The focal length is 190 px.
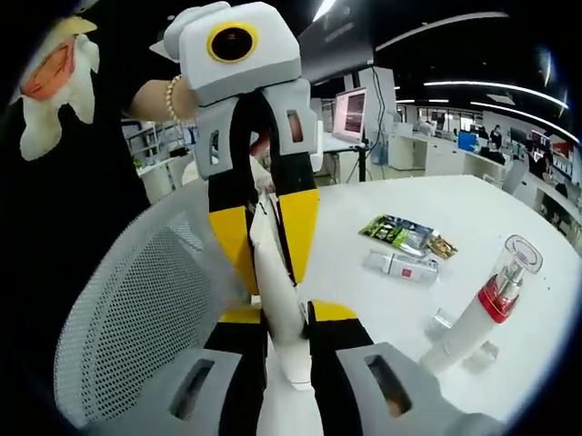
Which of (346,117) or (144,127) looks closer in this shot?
(346,117)

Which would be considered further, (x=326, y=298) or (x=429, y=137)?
(x=429, y=137)

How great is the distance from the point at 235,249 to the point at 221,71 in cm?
10.7

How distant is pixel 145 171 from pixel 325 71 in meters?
3.543

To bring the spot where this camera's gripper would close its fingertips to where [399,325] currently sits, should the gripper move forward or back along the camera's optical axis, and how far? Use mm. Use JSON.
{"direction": "forward", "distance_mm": 61}

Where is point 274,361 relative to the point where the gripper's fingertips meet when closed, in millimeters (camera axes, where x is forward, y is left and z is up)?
(49, 28, -109)

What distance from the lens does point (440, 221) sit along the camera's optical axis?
1.243 feet

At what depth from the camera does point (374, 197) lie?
54.8 centimetres

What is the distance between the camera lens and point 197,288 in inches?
9.71

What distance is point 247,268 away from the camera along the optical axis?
0.096 m

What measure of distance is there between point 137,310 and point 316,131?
230mm

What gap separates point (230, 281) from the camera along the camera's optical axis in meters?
0.304

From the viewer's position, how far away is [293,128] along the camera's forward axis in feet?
0.352

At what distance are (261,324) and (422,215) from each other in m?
0.500

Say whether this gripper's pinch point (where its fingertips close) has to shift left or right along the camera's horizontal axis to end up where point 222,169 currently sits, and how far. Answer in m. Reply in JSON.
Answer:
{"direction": "left", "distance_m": 0.050}

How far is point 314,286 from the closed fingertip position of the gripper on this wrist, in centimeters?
16.2

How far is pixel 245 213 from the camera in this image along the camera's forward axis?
10.1cm

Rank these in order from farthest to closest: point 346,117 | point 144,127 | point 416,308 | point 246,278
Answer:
point 144,127 > point 346,117 > point 416,308 > point 246,278

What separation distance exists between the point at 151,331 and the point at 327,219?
423 millimetres

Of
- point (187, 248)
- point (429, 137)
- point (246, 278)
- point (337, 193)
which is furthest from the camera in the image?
point (429, 137)

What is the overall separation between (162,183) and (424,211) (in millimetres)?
4094

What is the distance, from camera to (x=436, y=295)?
210 millimetres

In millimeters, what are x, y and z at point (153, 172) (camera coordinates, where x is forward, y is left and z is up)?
(3014, 2646, 912)

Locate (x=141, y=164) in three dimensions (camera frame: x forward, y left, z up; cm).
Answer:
(308.1, 310.9, 114.0)

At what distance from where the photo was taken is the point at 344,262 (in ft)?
1.051

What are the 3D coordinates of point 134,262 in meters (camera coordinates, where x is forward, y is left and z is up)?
(0.162, 0.175, -0.049)
